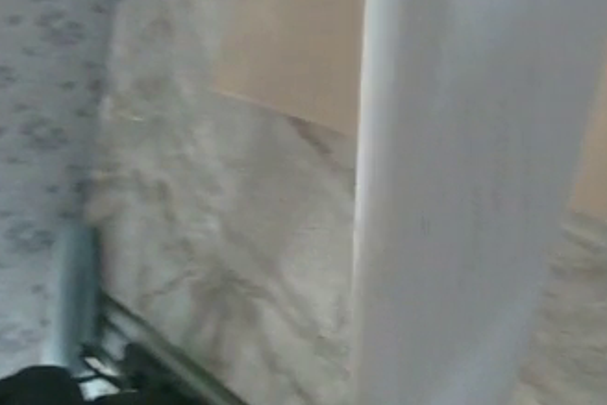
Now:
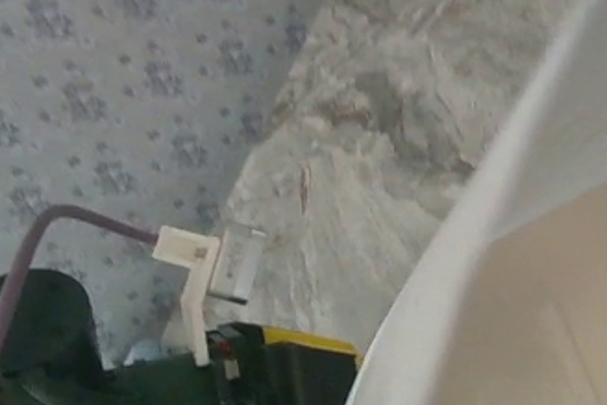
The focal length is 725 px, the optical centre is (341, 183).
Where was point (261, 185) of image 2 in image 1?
[132, 37]
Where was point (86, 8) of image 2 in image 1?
out of view
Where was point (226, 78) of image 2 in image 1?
out of view
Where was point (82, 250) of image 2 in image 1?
out of view
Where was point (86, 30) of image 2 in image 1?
out of view
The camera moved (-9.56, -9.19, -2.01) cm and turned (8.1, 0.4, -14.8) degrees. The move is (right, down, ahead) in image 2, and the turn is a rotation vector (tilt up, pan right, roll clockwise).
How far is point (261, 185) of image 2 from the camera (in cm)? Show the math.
Same point in image 1: (132, 37)
Lens distortion: small
Corrected for the turn = (132, 37) rotated by (-8.1, -0.4, 14.8) degrees = (162, 92)
Disparity in x = 162 − 261 = -99 px
Pixels from centre = 162 − 341 = -179 px
Depth = (focal length × move right − pixels from centre × move ahead) ÷ disparity = (725 × (-9.56) − (-179) × (-2.01)) ÷ (-99) = (-6931 − 359.79) ÷ (-99) = -7290.79 ÷ (-99) = 73.6 cm
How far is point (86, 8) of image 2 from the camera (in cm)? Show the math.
Same point in image 1: out of view, so can't triangulate
Depth by eye ≈ 70.2 cm
